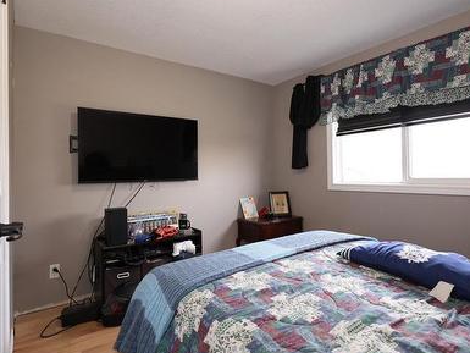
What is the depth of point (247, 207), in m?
3.397
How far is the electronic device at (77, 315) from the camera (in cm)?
205.3
